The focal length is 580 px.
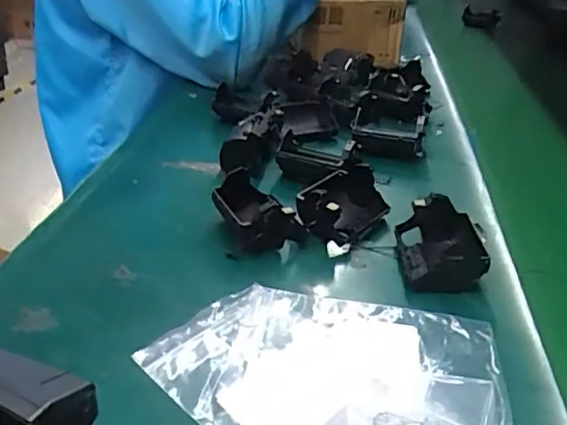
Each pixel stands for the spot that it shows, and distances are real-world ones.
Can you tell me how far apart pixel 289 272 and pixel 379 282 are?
67 millimetres

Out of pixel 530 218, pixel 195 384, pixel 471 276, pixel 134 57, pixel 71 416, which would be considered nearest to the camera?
pixel 71 416

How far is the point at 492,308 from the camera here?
1.224 feet

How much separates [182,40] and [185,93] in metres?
0.070

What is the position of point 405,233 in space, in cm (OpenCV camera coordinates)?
(9.5, 1.6, 44.9)

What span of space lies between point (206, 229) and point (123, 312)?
0.114 metres

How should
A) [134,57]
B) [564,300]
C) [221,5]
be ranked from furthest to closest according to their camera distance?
[134,57] → [221,5] → [564,300]

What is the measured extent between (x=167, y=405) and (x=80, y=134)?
681 millimetres

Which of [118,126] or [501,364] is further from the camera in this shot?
[118,126]

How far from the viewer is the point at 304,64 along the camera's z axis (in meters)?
0.850

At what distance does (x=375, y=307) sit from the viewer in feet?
1.209

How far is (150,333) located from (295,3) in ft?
1.877

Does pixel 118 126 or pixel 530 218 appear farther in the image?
pixel 530 218

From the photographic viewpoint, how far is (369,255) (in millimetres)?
432

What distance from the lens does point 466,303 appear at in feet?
1.256

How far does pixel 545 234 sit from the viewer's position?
1.117 m

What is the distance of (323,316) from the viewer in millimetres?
363

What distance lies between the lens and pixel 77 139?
90.0cm

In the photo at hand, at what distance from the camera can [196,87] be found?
781 millimetres

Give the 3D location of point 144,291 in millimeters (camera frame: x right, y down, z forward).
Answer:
(-93, 53, 388)

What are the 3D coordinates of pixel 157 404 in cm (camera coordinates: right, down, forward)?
(-6.6, 10.0, 30.3)

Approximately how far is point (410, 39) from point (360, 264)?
0.895 m

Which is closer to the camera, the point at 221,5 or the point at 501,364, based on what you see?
the point at 501,364
